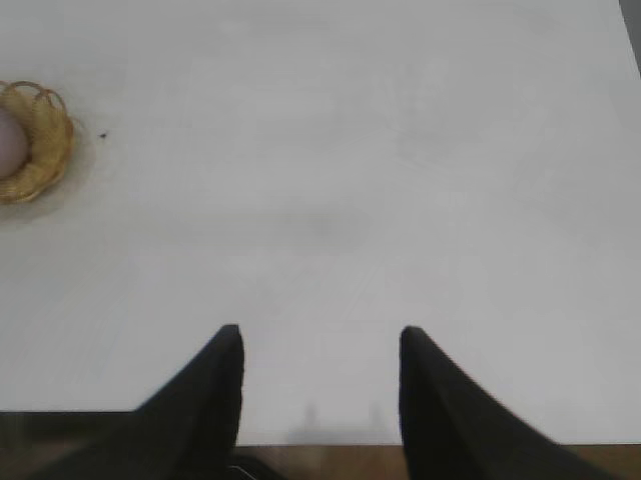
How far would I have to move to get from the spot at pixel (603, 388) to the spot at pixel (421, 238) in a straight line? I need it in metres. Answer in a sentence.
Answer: From the spot at pixel (603, 388) to the spot at pixel (421, 238) it is 0.158 m.
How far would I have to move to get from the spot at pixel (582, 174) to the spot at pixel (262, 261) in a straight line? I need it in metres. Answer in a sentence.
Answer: From the spot at pixel (582, 174) to the spot at pixel (262, 261) it is 0.262 m.
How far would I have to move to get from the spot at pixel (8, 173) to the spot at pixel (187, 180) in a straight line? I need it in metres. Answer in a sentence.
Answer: From the spot at pixel (8, 173) to the spot at pixel (187, 180) it is 0.133 m.
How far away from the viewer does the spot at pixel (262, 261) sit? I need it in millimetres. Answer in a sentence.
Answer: The estimated depth of the spot at pixel (262, 261) from the camera is 390 mm.
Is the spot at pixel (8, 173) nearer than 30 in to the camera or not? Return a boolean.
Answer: true
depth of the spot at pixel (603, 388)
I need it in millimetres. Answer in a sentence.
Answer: In camera coordinates, the spot at pixel (603, 388) has a depth of 351 mm.
